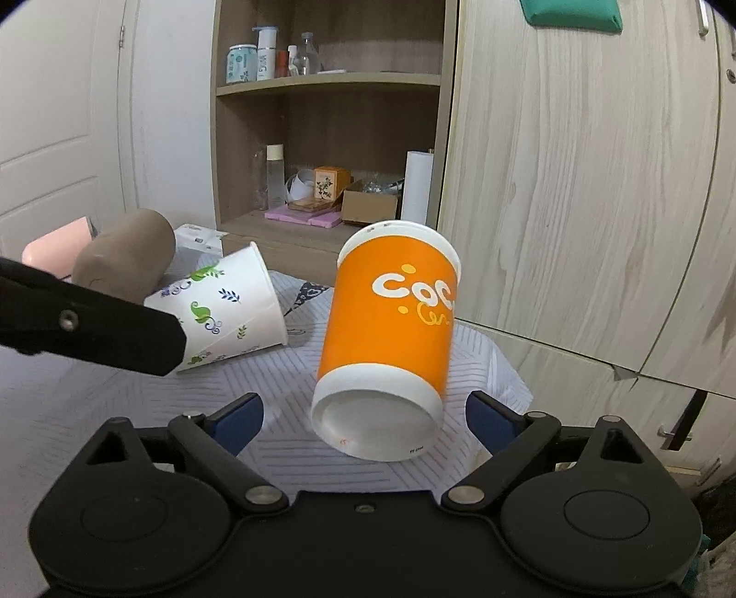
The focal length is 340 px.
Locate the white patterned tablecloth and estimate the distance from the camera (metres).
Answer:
[276, 437], 0.170 metres

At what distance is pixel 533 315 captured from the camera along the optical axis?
467 mm

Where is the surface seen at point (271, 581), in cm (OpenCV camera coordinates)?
(-1.3, 3.7, 3.7)

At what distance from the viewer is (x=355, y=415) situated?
0.478 ft

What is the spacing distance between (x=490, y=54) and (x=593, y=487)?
1.534 feet

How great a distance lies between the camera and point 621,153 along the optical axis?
30.5 cm

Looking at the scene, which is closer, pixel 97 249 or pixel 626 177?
pixel 97 249

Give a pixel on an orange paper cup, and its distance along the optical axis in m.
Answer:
[391,322], 0.157 m

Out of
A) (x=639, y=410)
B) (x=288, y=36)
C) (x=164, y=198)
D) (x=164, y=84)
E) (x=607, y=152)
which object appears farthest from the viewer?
(x=164, y=198)

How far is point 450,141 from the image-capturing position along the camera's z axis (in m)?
0.409

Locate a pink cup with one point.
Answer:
(55, 246)

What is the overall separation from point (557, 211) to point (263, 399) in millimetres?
415

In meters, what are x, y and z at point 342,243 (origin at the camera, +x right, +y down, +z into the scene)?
(-0.038, -0.141, 0.636)

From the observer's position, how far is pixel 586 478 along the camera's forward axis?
54mm

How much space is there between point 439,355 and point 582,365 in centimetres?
44.8

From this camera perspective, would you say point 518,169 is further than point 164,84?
No

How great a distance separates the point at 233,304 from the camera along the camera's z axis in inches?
7.23

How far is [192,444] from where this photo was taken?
0.070 metres

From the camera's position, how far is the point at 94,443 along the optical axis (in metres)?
0.063

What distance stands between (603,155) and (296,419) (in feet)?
1.486
